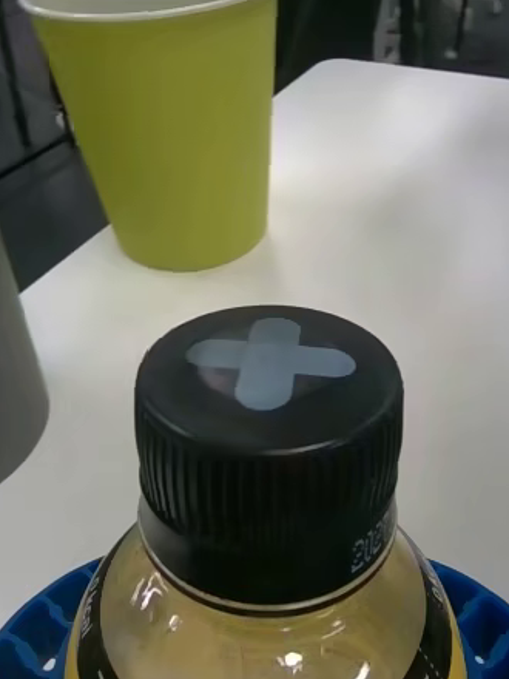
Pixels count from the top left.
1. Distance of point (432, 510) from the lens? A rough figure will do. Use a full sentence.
Seen from the camera, point (432, 510) lies at a depth of 0.38 metres.
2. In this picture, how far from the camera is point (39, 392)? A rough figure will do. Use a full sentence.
From the viewpoint of this photo, point (39, 392) is 0.44 metres away.
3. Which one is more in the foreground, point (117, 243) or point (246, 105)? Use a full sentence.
Weighing point (117, 243) against point (246, 105) for camera distance, the nearer is point (246, 105).
